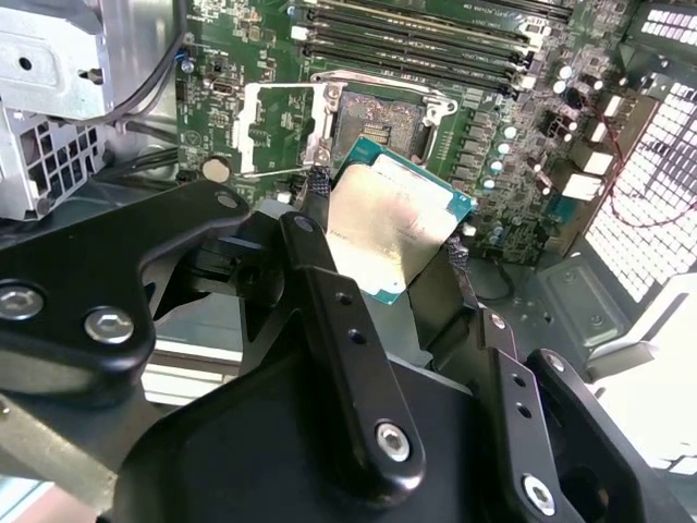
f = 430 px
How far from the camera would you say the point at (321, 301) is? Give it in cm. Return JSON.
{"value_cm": 8.3}

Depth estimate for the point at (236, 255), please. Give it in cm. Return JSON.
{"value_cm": 10.4}

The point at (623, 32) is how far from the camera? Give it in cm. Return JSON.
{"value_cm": 27.0}

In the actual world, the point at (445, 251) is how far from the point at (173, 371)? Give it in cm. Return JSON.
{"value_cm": 19.8}

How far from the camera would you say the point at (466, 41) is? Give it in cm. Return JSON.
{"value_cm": 27.3}

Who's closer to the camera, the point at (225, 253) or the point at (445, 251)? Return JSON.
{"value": "point at (225, 253)"}

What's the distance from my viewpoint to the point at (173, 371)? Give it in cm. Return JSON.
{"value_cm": 26.5}

